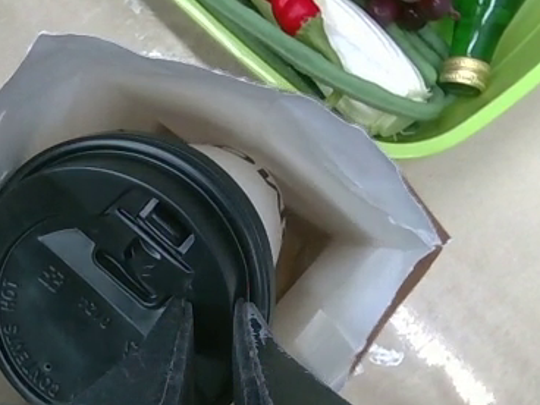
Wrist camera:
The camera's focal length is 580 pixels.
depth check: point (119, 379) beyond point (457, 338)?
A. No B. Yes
A
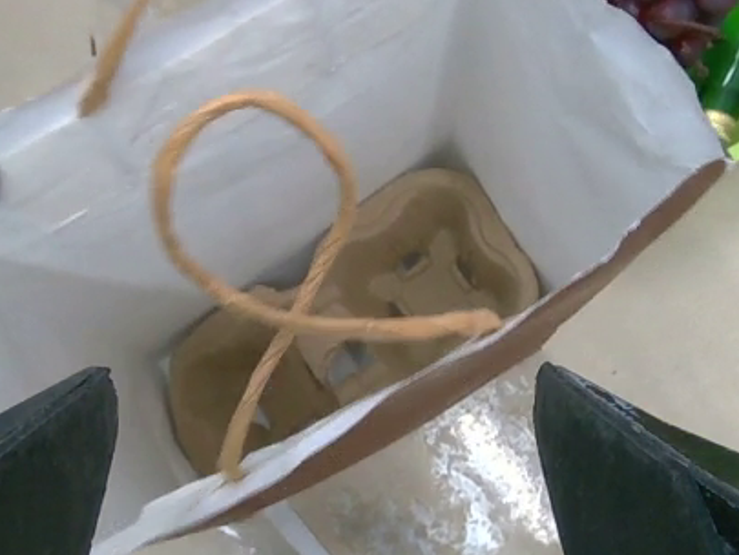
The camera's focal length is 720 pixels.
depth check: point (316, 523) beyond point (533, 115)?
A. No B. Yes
B
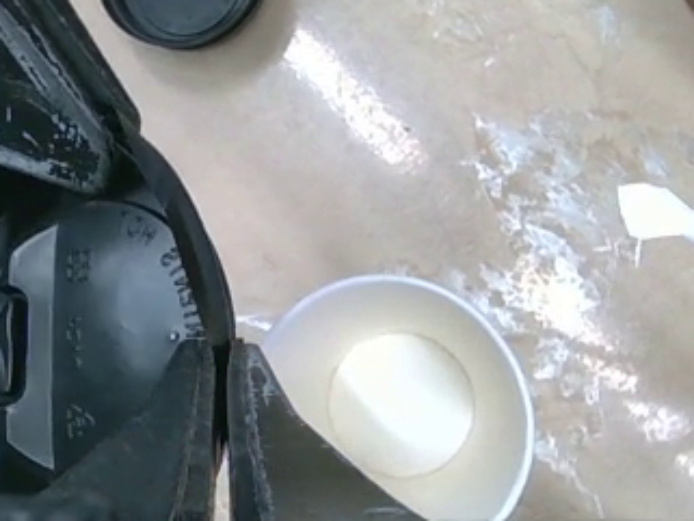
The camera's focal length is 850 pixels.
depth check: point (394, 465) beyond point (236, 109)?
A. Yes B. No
B
